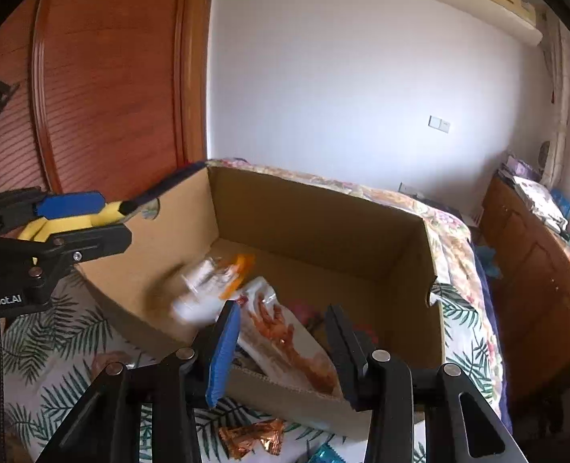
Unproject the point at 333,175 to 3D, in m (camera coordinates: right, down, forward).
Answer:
(0.405, -0.474, 2.013)

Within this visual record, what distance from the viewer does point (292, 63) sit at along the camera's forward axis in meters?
1.582

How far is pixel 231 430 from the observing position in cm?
16.2

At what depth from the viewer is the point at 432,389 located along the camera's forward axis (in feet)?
0.193

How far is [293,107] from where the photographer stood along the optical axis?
179.6cm

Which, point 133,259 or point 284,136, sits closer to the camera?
point 133,259

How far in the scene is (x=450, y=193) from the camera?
1.685 m

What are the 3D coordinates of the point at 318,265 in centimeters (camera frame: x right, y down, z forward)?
(5.0, 5.1, 35.9)

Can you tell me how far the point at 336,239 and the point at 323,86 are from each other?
1724 millimetres

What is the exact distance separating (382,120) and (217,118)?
142.7 centimetres

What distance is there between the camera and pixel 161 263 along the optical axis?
0.273 m

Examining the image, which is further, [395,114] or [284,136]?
[284,136]

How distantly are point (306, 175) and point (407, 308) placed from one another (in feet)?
3.797

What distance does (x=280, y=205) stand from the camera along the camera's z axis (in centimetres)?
32.9

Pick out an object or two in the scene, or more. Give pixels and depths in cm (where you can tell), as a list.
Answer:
- leaf-print bedspread (69,338)
- copper foil wrapper (253,439): 15.0 cm

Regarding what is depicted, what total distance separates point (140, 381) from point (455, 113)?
81.17 inches

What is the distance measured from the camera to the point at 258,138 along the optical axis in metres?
2.049

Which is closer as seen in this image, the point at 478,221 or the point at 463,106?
the point at 463,106
